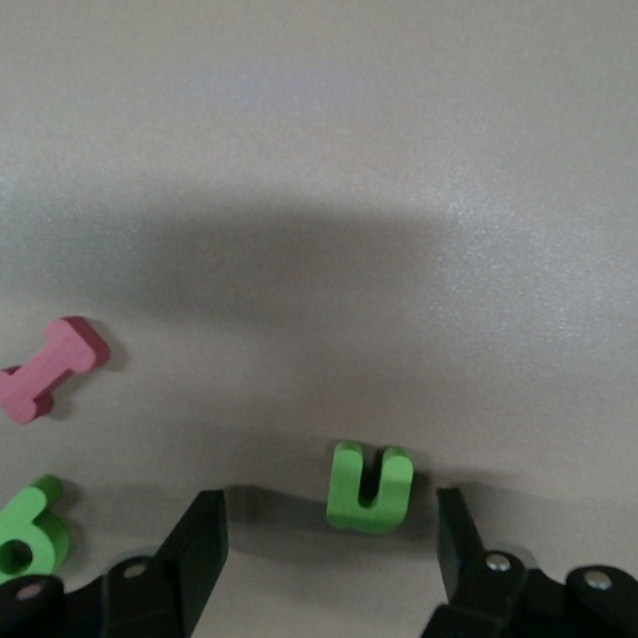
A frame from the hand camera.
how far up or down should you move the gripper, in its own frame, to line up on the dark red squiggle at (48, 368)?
Up by 0.048 metres.
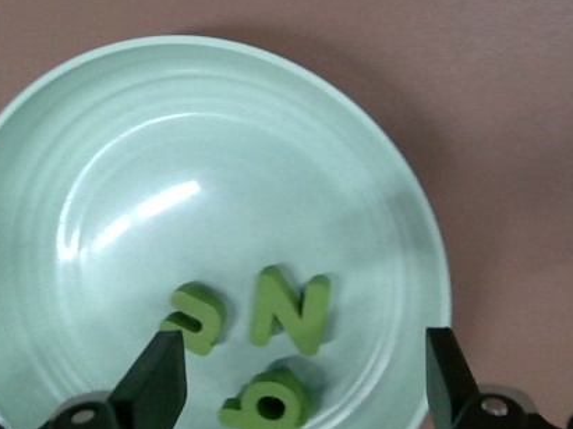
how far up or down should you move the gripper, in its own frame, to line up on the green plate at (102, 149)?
Up by 0.053 metres.
